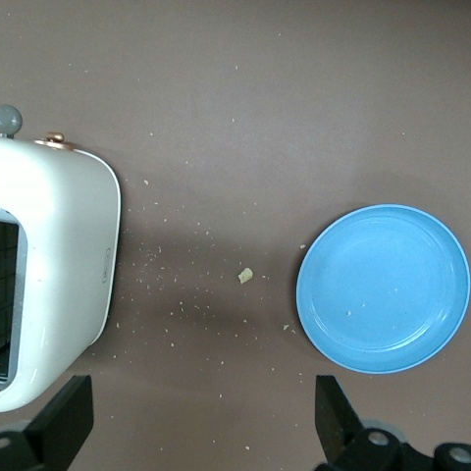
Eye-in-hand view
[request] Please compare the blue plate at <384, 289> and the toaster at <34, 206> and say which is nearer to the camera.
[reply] toaster
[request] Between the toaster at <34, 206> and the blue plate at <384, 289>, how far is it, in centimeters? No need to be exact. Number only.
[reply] 38
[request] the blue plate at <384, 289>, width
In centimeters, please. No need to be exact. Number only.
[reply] 20
